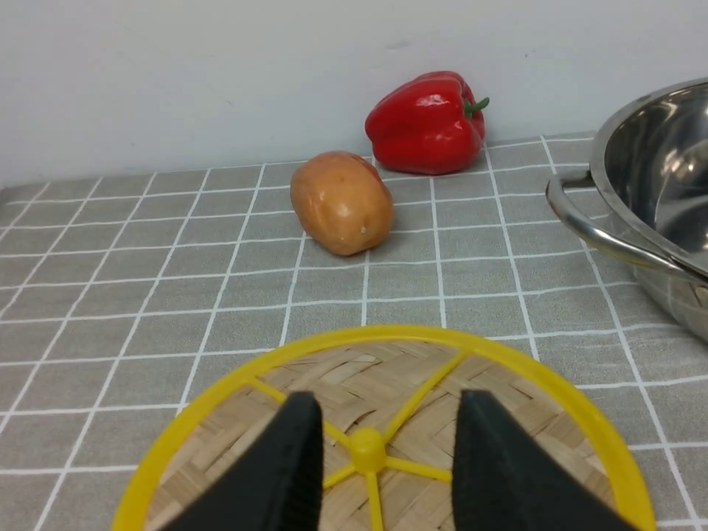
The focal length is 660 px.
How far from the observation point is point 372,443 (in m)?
0.27

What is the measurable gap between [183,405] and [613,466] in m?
0.21

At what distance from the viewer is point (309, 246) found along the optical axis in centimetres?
46.1

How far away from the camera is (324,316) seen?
395 mm

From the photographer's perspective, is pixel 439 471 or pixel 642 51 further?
pixel 642 51

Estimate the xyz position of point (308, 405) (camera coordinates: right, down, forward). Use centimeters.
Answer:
(-0.7, 2.3, 10.6)

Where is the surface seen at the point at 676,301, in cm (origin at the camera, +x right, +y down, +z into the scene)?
(16.0, 1.8, 32.7)

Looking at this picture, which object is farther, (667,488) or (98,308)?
(98,308)

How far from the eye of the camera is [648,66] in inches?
20.14

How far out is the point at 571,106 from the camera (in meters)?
0.54

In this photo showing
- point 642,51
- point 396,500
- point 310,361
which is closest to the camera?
point 396,500

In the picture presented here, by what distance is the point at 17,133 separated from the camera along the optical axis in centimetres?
58.1

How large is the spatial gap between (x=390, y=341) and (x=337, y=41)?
273mm

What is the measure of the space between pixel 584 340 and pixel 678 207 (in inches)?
5.72

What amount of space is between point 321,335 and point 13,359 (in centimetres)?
18.9

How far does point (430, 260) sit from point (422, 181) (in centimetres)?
10.6

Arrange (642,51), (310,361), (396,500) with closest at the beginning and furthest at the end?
(396,500)
(310,361)
(642,51)

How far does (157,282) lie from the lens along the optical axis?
45.0cm

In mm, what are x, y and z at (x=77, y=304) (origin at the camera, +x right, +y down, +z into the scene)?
(-180, 25, 441)

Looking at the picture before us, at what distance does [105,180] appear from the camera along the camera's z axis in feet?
1.95

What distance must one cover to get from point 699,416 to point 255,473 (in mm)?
279

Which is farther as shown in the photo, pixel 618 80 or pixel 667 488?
pixel 618 80

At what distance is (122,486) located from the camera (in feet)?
1.02
